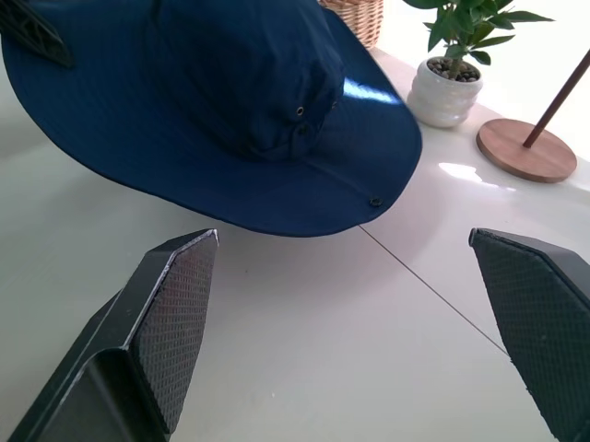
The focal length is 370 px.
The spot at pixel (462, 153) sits 52 centimeters from the camera.
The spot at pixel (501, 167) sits 50 centimeters from the camera.
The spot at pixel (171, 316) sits 7 centimeters from the camera.
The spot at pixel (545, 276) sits 7 centimeters from the camera.
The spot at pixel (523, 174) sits 48 centimeters from the camera.
